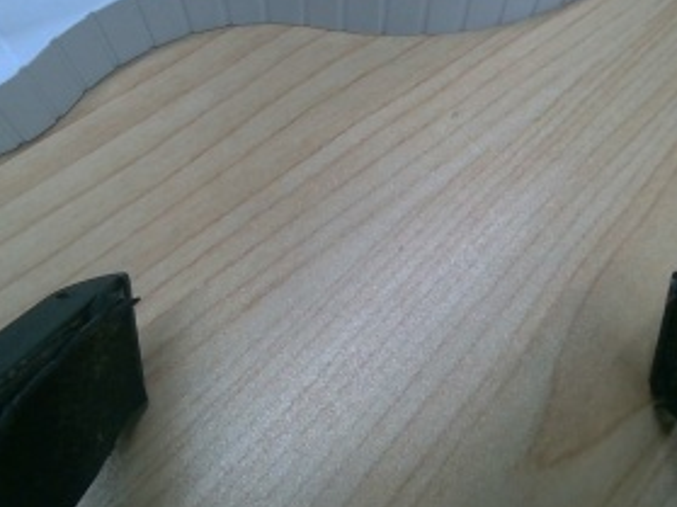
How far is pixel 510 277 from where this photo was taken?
0.340ft

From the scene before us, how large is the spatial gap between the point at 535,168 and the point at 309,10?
0.069 m

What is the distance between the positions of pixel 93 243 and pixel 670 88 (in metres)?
0.139

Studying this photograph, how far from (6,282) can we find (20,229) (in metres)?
0.012

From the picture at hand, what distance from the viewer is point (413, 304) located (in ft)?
0.332

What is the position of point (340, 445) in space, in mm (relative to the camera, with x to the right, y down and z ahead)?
(0, 33, 89)

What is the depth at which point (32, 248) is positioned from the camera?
4.24 inches

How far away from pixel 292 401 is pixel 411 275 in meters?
0.033

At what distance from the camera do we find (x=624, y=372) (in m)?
0.095

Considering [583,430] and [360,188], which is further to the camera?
[360,188]

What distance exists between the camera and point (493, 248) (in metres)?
0.107

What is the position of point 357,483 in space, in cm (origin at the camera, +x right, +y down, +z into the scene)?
(0.3, 3.8, 8.6)

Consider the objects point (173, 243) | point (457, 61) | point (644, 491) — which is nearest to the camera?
point (644, 491)

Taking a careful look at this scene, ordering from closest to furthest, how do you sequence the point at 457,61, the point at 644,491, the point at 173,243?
the point at 644,491
the point at 173,243
the point at 457,61

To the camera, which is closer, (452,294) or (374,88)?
(452,294)

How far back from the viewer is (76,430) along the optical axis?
0.218 feet

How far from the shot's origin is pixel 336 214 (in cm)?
11.1

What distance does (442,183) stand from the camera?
0.375 feet

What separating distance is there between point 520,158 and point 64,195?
100mm

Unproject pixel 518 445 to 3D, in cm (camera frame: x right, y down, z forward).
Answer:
(3.1, 3.3, 8.9)

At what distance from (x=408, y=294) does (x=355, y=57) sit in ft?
0.215

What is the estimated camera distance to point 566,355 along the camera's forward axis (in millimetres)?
96
